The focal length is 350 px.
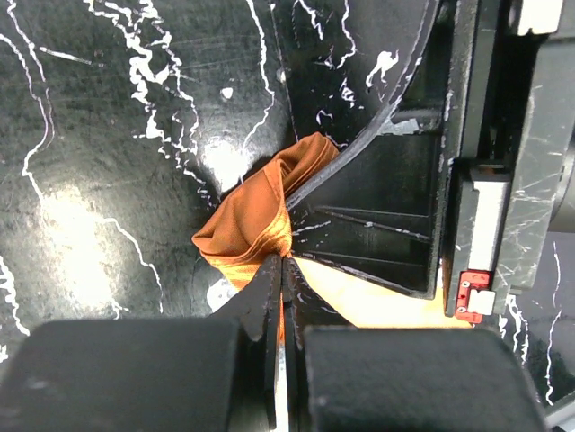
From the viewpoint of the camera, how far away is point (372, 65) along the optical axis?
176mm

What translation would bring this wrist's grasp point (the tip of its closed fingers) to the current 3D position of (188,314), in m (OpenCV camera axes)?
(-0.048, 0.028, 0.026)

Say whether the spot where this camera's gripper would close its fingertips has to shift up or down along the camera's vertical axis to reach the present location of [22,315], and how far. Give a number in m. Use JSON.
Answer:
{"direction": "down", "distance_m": 0.023}

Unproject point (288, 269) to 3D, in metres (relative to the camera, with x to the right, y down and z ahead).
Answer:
(0.000, 0.018, 0.125)

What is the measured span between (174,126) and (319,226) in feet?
0.254

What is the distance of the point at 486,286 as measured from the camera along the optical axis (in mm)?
107

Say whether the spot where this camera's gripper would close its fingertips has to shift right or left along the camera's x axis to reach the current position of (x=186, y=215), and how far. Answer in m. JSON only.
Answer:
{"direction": "left", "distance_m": 0.046}

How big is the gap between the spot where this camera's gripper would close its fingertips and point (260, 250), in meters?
0.012

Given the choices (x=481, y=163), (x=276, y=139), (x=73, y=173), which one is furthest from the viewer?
(x=276, y=139)

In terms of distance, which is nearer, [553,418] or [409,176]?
[409,176]

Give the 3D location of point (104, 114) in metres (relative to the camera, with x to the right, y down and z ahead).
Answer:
(-0.077, -0.043, 0.145)

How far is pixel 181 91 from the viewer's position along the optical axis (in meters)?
0.152

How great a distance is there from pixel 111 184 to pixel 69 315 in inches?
2.48

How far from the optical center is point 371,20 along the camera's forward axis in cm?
17.1

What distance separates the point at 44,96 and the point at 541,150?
16.9 cm

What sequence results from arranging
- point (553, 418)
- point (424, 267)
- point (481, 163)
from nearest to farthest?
1. point (481, 163)
2. point (424, 267)
3. point (553, 418)

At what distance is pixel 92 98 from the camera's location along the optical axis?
0.466ft

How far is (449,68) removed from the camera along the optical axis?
0.090 m

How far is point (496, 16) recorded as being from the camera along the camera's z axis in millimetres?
81

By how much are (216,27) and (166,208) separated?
0.082 meters

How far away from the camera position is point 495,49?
0.085 meters

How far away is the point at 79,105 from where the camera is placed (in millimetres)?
141

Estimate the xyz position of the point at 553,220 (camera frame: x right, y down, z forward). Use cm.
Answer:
(7.7, 0.0, 10.1)

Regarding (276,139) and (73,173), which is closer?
(73,173)

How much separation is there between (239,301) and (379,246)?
6.4cm

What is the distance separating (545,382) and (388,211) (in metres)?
0.269

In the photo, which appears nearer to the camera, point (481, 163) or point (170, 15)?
point (481, 163)
